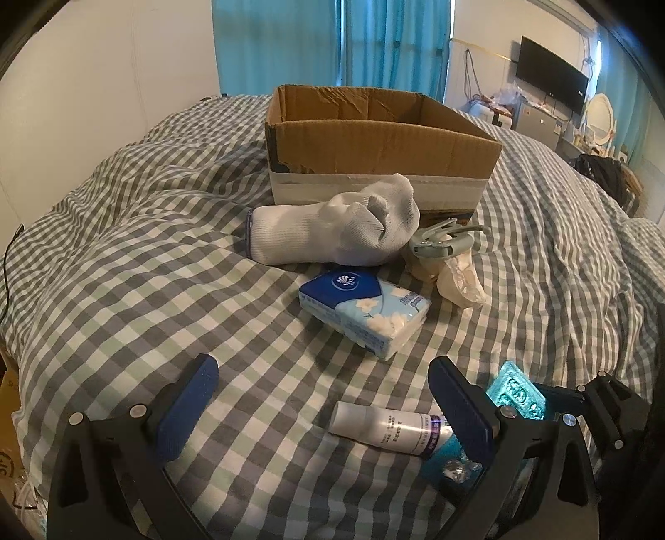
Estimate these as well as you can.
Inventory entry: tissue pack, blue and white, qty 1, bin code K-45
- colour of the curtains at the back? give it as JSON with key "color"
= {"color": "blue"}
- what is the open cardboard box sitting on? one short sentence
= The cardboard box is on the checkered bedding.
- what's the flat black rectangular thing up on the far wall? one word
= TV
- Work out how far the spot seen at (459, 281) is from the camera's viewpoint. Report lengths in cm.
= 14.3
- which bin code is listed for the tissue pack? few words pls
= Bin code K-45
